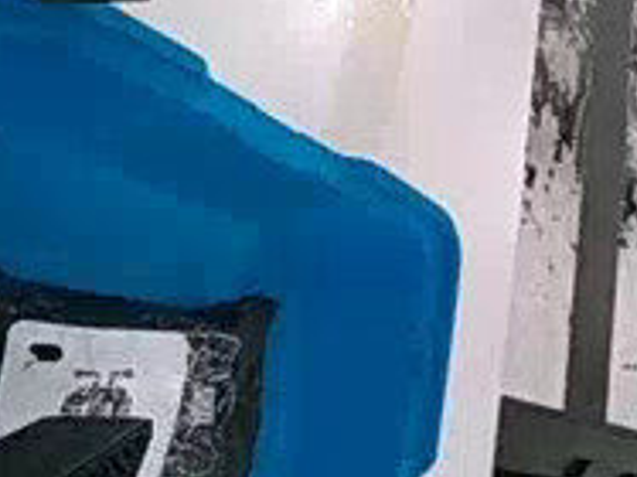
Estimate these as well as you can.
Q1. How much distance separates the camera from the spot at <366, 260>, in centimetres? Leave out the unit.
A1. 35.2

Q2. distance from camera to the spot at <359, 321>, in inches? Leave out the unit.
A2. 14.0

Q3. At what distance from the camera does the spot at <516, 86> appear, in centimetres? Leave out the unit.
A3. 55.3

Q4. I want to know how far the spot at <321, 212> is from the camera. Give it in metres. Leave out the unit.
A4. 0.336

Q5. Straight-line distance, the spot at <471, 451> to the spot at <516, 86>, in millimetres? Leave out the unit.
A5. 271

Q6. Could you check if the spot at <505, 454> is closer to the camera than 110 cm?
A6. no

